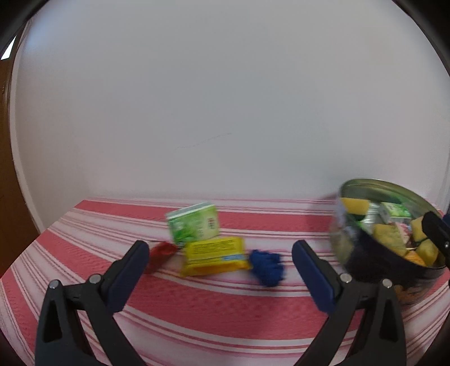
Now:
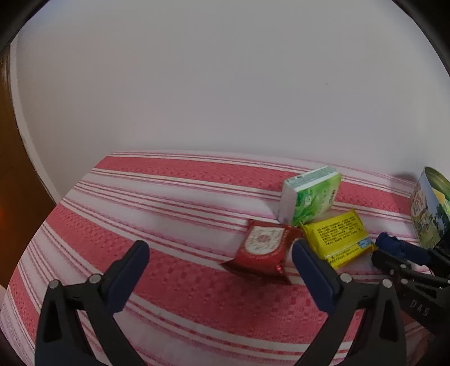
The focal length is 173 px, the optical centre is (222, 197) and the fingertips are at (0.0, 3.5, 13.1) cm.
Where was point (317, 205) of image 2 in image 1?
[193, 229]
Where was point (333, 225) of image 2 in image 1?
[207, 244]
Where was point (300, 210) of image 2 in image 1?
[175, 233]
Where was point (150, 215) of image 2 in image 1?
[116, 243]
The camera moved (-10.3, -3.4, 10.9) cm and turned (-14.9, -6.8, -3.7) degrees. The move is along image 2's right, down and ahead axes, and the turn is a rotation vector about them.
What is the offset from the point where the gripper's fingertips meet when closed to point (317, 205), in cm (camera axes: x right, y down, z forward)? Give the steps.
Match in image 1: (193, 229)
Lens distortion: too large to triangulate
Depth: about 19.3 cm
Right of the camera: about 11.9 cm
Down from the camera: about 1.0 cm
Offset = (right, down, depth) - fingertips = (11.9, 1.0, 19.3) - (0.0, 3.5, 13.1) = (11.9, -2.5, 6.2) cm
Would the fingertips close on that exact spot? no
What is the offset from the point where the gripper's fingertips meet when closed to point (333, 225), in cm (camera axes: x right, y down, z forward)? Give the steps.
Match in image 1: (207, 244)
Lens distortion: too large to triangulate
Depth: about 17.9 cm
Right of the camera: about 13.7 cm
Down from the camera: about 3.5 cm
Offset = (right, down, depth) - fingertips = (13.7, 3.5, 17.9) - (0.0, 3.5, 13.1) = (13.7, 0.0, 4.8) cm
Would the fingertips close on that exact spot? no
